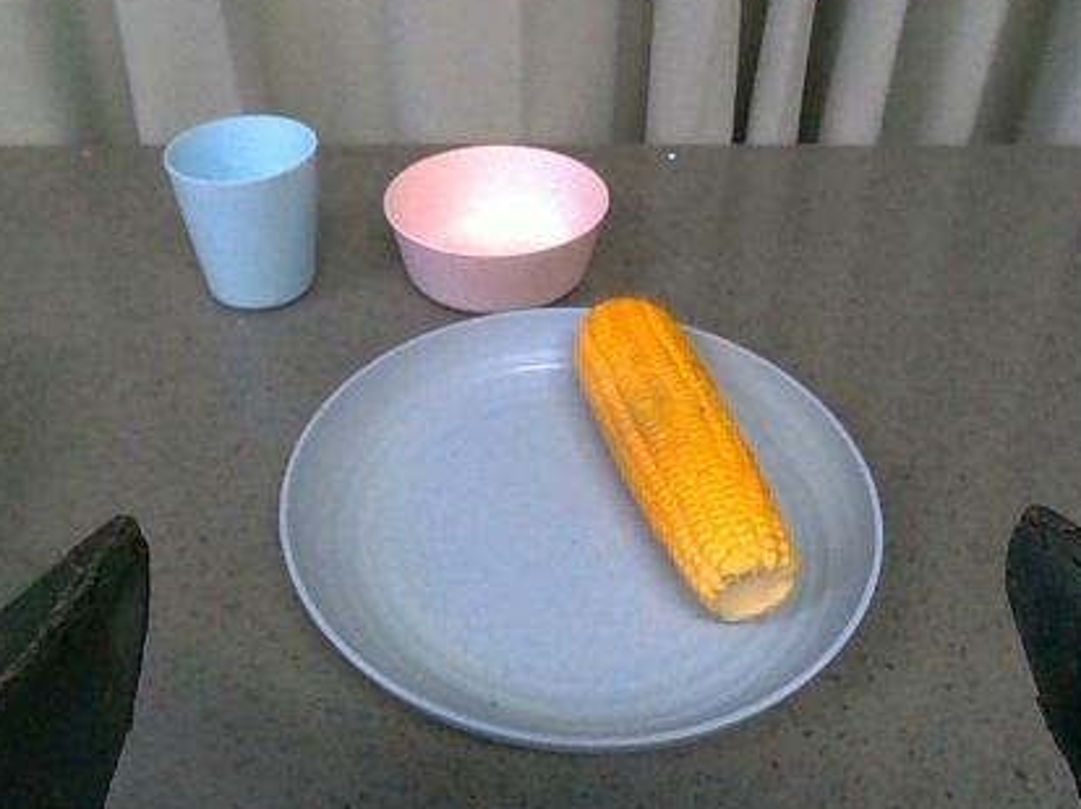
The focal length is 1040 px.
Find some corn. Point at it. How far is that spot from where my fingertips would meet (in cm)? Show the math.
Where the fingertips would meet: pixel (570, 540), depth ≈ 10.0 cm
Corn: pixel (685, 452), depth ≈ 38.4 cm
Ahead = object depth − fingertip depth = 38.4 − 10.0 = 28.4 cm
Right of the fingertips ≈ 6.5 cm
Down from the fingertips ≈ 3.1 cm
Total distance = √(ahead² + right² + down²) = √(28.4² + 6.5² + 3.1²) = 29.3 cm
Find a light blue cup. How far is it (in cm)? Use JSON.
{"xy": [244, 207], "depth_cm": 50.6}
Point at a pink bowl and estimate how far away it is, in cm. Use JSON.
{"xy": [494, 223], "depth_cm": 60.7}
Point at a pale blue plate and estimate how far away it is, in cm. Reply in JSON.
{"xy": [434, 583], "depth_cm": 39.1}
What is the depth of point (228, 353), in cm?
52.4
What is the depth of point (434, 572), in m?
0.395
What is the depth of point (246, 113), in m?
0.709
